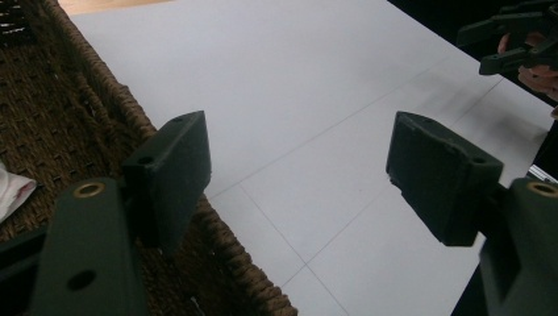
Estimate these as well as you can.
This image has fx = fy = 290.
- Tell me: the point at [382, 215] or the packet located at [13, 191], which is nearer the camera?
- It's the packet located at [13, 191].
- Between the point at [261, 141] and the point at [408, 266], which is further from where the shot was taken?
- It would be the point at [261, 141].
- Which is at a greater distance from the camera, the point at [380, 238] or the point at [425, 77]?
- Looks like the point at [425, 77].
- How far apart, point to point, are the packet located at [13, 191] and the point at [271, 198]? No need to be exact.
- Approximately 19cm.
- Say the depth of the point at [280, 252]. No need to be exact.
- Close to 23cm.
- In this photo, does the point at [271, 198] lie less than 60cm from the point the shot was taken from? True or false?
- true
